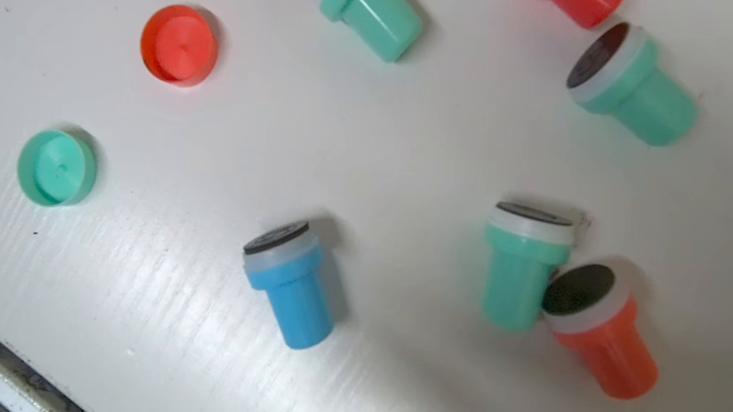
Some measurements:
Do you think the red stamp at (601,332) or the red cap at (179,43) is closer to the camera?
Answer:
The red stamp.
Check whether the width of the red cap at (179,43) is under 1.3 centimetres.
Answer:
No.
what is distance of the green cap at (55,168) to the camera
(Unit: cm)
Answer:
18.7 centimetres.
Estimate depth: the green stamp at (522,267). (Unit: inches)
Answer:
5.8 inches.
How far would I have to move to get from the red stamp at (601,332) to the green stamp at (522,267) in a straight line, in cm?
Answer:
2.9 centimetres.
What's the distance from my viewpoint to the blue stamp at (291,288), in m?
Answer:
0.158 metres.
